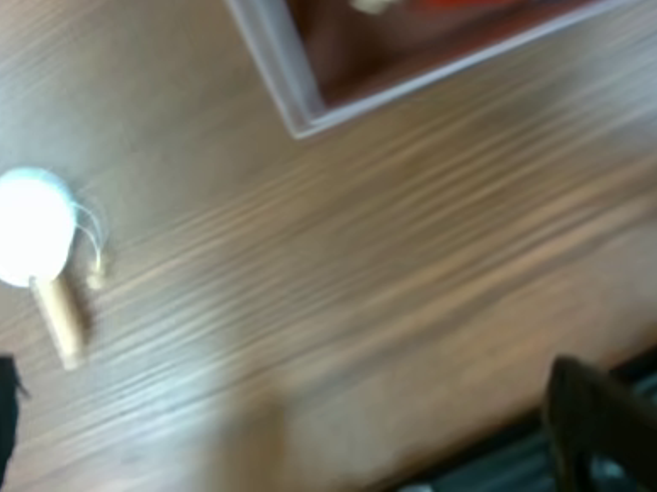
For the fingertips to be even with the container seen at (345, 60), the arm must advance 21.6 cm.
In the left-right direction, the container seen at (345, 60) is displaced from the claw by 3.2 cm to the right.
